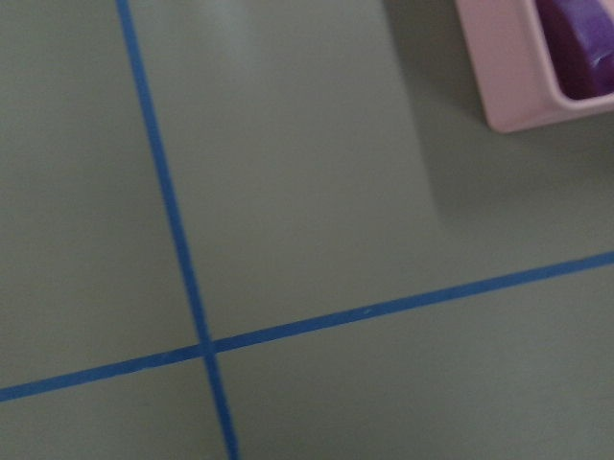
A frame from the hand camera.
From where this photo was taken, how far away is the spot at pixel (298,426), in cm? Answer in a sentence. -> The camera sees the spot at pixel (298,426) at a depth of 34.9 centimetres.
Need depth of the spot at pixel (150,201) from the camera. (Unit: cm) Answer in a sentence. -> The camera sees the spot at pixel (150,201) at a depth of 35.0 centimetres.
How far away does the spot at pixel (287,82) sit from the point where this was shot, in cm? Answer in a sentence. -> The estimated depth of the spot at pixel (287,82) from the camera is 35.5 centimetres.
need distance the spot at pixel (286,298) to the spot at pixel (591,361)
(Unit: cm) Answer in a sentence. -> The Euclidean distance from the spot at pixel (286,298) to the spot at pixel (591,361) measures 25.0 centimetres.
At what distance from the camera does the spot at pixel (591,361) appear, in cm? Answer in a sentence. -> The distance from the camera to the spot at pixel (591,361) is 35.7 centimetres.
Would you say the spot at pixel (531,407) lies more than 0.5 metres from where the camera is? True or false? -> false
